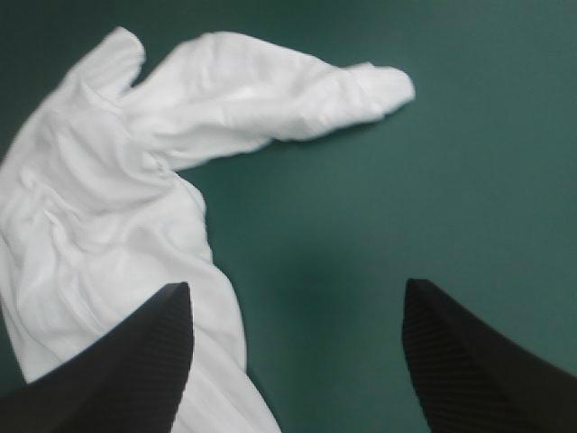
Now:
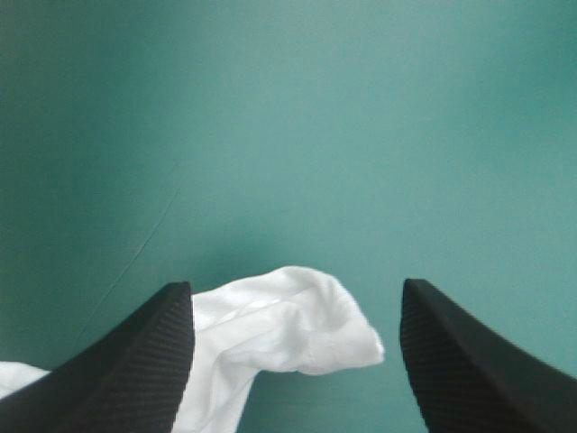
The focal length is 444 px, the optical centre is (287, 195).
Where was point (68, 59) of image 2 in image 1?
[465, 109]
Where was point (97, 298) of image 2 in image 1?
[445, 255]
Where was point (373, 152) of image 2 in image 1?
out of view
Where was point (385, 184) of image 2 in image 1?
out of view
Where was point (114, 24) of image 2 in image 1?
[499, 95]
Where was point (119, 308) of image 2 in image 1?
[456, 265]
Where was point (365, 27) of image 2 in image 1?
out of view
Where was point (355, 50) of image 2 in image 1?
out of view
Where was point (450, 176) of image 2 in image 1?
out of view
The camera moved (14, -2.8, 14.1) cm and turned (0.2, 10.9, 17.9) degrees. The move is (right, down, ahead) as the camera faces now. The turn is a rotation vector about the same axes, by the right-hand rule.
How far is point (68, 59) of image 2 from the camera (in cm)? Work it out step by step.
Same point in image 1: (465, 109)
Lens distortion: small
With the camera's turn undone = (465, 109) rotated by (-0.2, -10.9, -17.9) degrees = (342, 79)
Parallax in x = 342 - 68 = 274 px
Pixels from centre = 342 - 287 = 55 px
Depth = (focal length * move right - pixels from centre * move ahead) / parallax = (444 * 14 - 55 * 14.1) / 274 = (6216 - 775.5) / 274 = 5440.5 / 274 = 19.9 cm
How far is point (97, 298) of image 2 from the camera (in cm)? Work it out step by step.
Same point in image 1: (445, 255)
Lens distortion: small
With the camera's turn undone = (445, 255) rotated by (-0.2, -10.9, -17.9) degrees = (366, 217)
Parallax in x = 366 - 97 = 269 px
Pixels from centre = 366 - 287 = 79 px
Depth = (focal length * move right - pixels from centre * move ahead) / parallax = (444 * 14 - 79 * 14.1) / 269 = (6216 - 1113.9) / 269 = 5102.1 / 269 = 19.0 cm
